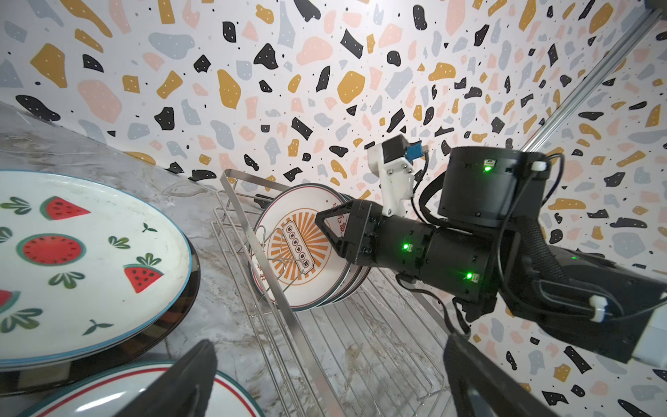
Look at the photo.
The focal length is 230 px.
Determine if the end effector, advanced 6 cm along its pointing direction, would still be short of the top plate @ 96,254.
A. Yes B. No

A

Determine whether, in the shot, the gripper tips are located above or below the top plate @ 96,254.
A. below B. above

A

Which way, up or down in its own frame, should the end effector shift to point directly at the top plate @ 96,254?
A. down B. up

A

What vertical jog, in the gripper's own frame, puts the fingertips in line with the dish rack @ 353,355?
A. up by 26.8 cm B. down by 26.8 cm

B

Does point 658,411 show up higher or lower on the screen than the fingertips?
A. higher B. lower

B

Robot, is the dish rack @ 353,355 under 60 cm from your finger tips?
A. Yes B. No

A

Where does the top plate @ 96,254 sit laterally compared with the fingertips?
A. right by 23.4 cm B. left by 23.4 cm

B

